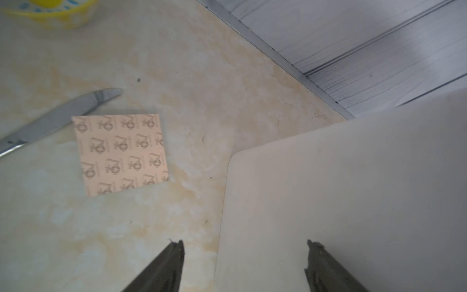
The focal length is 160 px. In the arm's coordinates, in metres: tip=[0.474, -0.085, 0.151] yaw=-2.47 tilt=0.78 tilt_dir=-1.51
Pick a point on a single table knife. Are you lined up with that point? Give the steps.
Single table knife: at (58, 119)
Where the gripper would land if it went straight down: (185, 207)
Error right in the image ≈ -0.129 m
Error up in the image ≈ 0.091 m
Image right, in the arm's axes = (cos(yaw), sin(yaw)) = (cos(-2.47), sin(-2.47)) = (-0.783, -0.622)
Image up, in the arm's axes = (-sin(yaw), cos(yaw)) = (0.622, -0.783)
Move = error right · image right + error up · image up = -0.129 · (-0.783, -0.622) + 0.091 · (0.622, -0.783) = (0.158, 0.009) m
Target = tip + move = (0.474, -0.085) + (0.158, 0.009) = (0.632, -0.076) m
Length of the move = √(0.158² + 0.009²) = 0.158 m
Lined up (within 0.02 m)? 0.158 ≥ 0.02, so no
